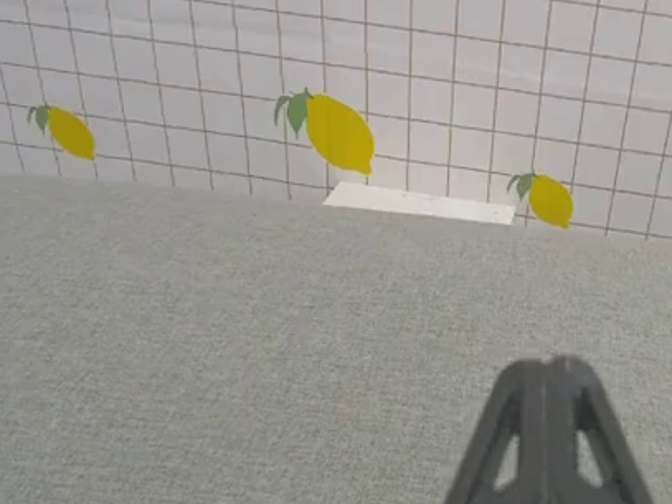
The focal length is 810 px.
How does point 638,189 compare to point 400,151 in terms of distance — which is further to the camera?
point 400,151

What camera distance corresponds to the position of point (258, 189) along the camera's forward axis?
107.1cm

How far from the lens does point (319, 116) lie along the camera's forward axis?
99.5cm

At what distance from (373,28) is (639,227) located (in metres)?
0.377

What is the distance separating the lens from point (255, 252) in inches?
16.27

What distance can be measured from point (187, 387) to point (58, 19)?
32.80 inches

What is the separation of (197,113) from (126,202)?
58.1 centimetres

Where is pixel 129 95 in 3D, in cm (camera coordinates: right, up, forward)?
(-24.0, 18.6, 106.2)

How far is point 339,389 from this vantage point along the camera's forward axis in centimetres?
30.7

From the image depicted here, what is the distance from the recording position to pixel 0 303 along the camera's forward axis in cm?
37.7

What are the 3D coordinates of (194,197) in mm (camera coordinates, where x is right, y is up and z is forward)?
(-77, 30, 488)

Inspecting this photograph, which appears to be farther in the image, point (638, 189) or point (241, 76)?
point (241, 76)

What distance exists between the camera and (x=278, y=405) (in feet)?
0.985

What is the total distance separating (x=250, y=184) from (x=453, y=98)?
0.285 metres

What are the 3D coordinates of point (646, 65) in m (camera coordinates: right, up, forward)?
(0.332, 0.205, 0.844)

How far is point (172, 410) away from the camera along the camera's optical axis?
303mm

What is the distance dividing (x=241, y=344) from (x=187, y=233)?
113mm

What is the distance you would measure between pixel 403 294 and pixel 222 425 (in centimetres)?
11.3

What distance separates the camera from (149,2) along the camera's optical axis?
0.993m

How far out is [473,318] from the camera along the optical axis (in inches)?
13.76
